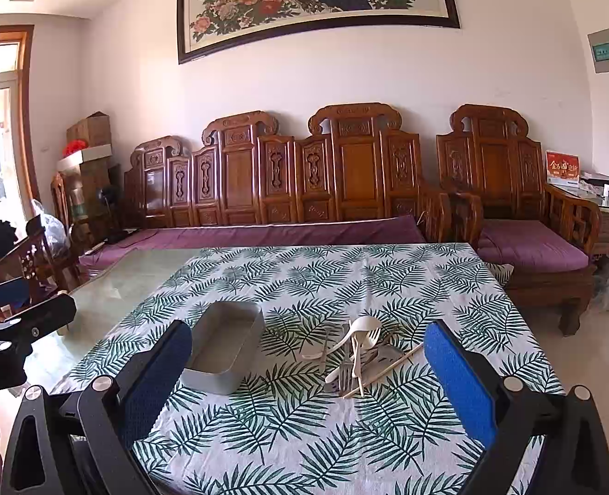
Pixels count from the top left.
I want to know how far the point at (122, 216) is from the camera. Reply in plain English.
The point at (122, 216) has a depth from the camera of 1.89 m.
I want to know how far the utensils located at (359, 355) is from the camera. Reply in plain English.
The utensils located at (359, 355) has a depth from the camera of 0.46 m.
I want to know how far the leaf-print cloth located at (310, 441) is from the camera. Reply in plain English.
The leaf-print cloth located at (310, 441) has a depth from the camera of 0.33 m.
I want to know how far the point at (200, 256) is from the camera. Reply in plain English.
The point at (200, 256) has a depth from the camera of 0.99 m.
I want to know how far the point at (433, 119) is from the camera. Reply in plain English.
The point at (433, 119) has a depth from the camera of 1.38 m.
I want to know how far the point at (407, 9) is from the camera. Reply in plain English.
The point at (407, 9) has a depth from the camera of 1.13 m.
